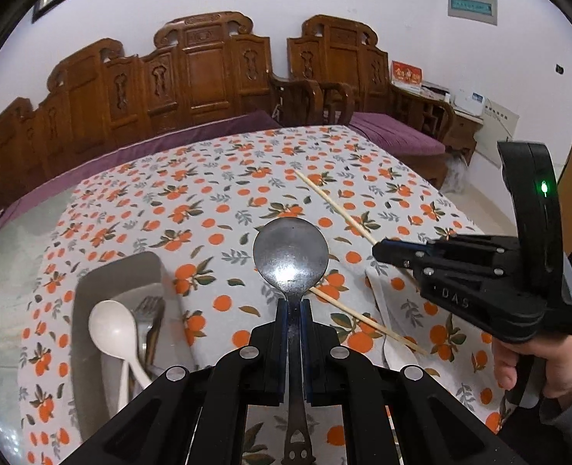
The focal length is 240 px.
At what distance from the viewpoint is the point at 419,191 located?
1.417 feet

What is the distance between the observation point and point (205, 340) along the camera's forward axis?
214 mm

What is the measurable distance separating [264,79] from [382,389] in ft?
4.457

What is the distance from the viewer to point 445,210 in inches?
15.35

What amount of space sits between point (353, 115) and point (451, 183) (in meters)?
0.892

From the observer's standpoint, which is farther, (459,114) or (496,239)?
(459,114)

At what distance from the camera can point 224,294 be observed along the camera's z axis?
256mm

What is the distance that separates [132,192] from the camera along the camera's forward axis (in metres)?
0.421

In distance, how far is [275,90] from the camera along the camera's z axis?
3.535 feet

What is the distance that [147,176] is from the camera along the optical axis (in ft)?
1.539

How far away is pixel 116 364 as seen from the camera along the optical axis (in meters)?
0.178

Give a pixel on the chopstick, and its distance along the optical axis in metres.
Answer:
[332, 203], 0.383 metres

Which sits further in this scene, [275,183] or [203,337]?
[275,183]

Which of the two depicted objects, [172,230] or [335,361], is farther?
[172,230]

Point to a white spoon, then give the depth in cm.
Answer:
(113, 328), 18.1 cm

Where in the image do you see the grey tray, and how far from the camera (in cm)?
(101,278), 21.5 cm

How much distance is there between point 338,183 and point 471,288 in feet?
1.168

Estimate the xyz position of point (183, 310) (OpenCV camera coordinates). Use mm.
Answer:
(-116, 85, 238)

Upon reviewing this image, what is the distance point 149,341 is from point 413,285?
0.314 metres

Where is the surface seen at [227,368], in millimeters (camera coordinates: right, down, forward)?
(-20, 45, 68)

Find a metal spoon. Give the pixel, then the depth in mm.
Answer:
(291, 253), 134 mm
